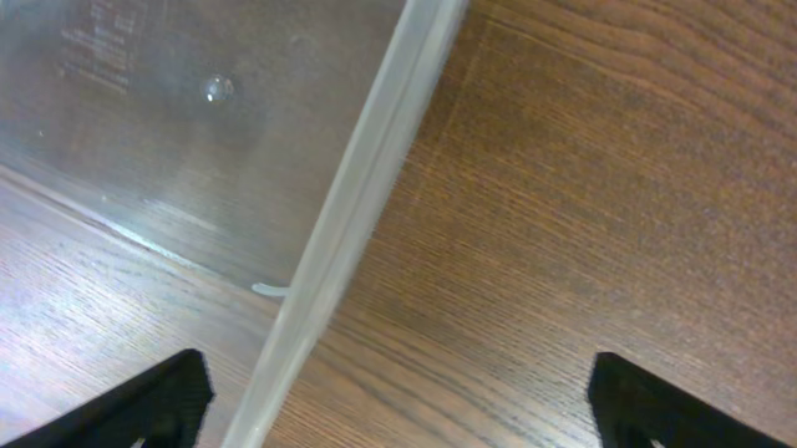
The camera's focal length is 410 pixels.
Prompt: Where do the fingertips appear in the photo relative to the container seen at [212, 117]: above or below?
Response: below

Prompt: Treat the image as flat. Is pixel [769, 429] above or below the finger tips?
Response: below

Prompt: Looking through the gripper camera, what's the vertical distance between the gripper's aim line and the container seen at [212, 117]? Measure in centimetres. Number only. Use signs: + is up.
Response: 4.0

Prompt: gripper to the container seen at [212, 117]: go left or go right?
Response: left

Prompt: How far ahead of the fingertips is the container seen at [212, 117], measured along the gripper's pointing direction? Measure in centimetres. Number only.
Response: 10.7

